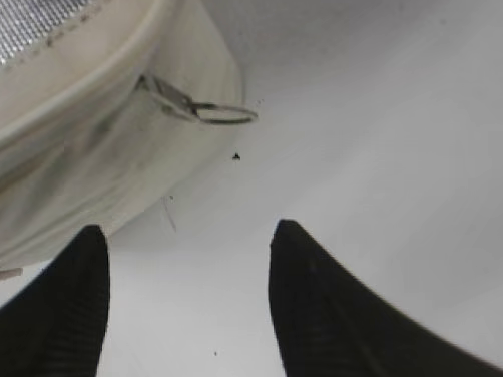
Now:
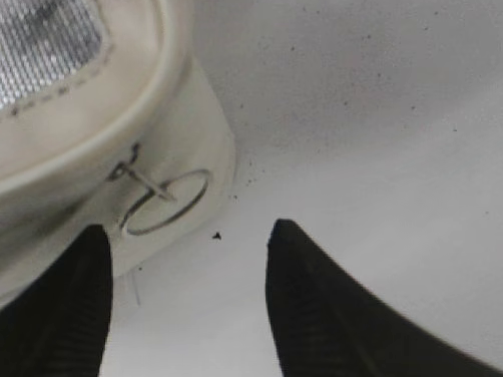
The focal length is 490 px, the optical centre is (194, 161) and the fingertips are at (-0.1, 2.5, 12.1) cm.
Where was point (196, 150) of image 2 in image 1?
[207, 75]
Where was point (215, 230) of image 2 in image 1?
[234, 151]
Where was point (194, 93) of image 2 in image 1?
[194, 14]
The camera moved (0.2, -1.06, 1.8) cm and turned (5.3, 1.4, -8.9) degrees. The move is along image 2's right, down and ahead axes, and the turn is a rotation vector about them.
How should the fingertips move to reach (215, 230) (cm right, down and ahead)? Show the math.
Same point in image 1: (234, 151)
Lens distortion: small
With the camera's turn undone = (234, 151) rotated by (-5.3, -1.4, 8.9) degrees = (220, 202)
Parallax in y = 202 − 230 = -28 px
Pixels from centre = 202 − 161 = 41 px
Depth = (focal length × move down − pixels from centre × move ahead) / parallax = (490 × (-1.06) − 41 × 1.8) / (-28) = (-519.4 − 73.8) / (-28) = -593.2 / (-28) = 21.2 cm
Right of the camera = (x − centre x) × depth / focal length = (215 − 194) × 21.2 / 490 = 0.9 cm
Down from the camera = (y − centre y) × depth / focal length = (230 − 161) × 21.2 / 490 = 3.0 cm
From the fingertips = (right, down, depth) − fingertips = (0.9, 3.0, 21.2) − (-0.1, 2.5, 12.1) = (1.0, 0.5, 9.1) cm
Between the fingers? no
